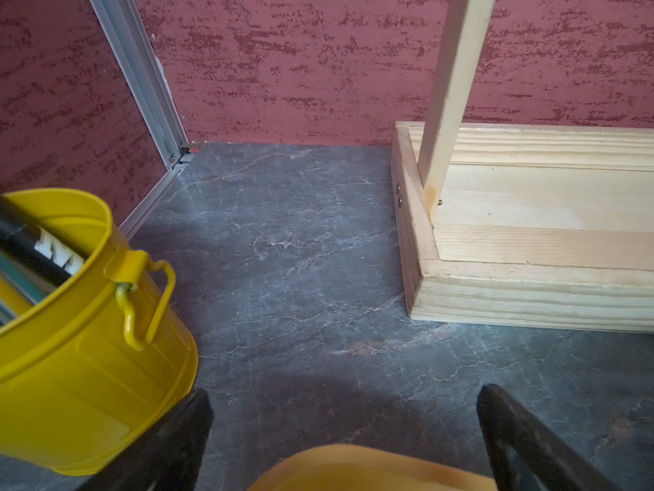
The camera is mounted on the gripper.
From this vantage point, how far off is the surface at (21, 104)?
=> 0.269 m
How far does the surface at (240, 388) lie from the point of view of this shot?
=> 0.188 m
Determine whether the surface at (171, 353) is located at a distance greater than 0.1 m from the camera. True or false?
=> true
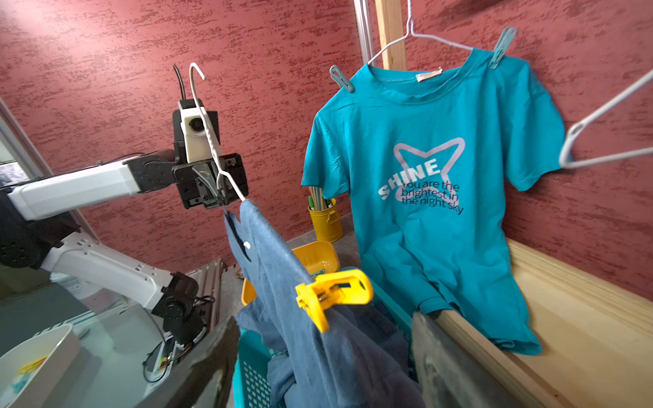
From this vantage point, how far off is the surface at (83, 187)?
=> 0.381 m
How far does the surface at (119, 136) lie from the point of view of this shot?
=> 0.647 m
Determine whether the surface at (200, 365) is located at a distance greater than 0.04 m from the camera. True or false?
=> true
